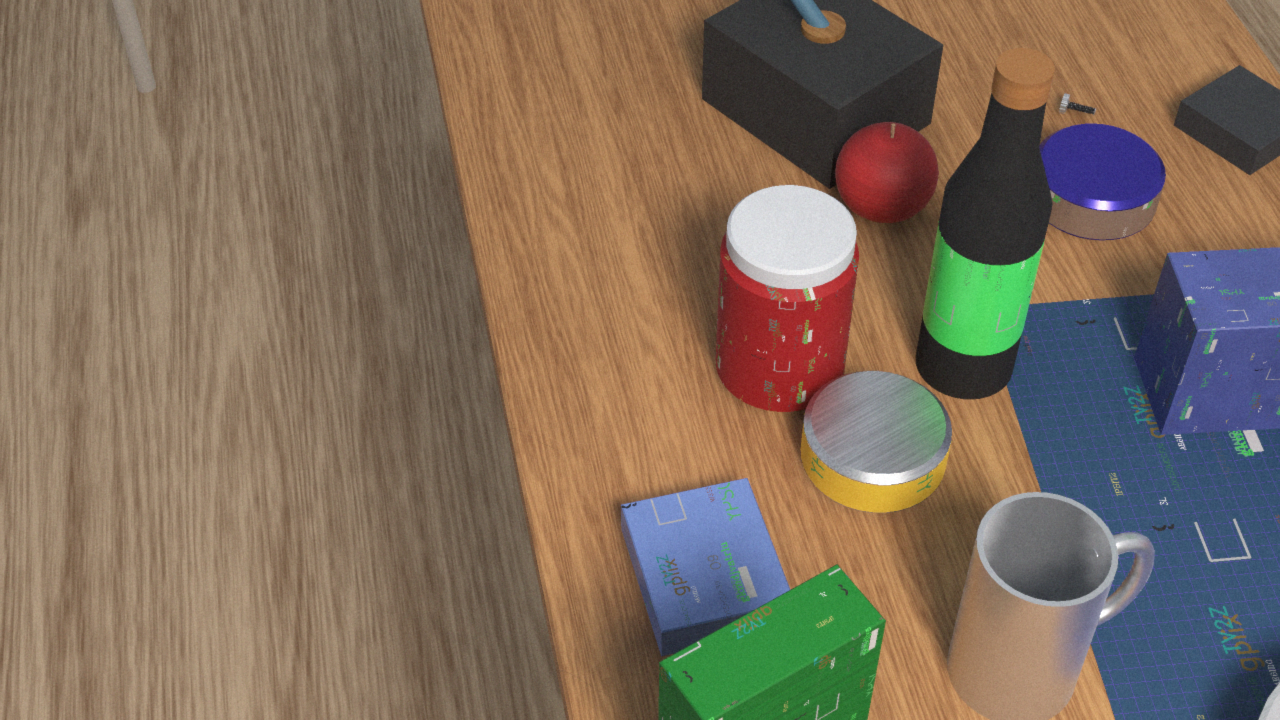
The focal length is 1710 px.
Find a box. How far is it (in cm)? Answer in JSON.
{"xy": [701, 560], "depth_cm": 93.0}
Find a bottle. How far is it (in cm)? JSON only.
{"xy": [989, 239], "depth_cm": 93.8}
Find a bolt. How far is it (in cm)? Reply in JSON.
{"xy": [1074, 106], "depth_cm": 120.7}
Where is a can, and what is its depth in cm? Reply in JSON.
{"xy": [1101, 181], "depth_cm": 111.5}
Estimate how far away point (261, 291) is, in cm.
227.5
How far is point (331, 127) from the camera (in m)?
2.496
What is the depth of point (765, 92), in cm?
116.0
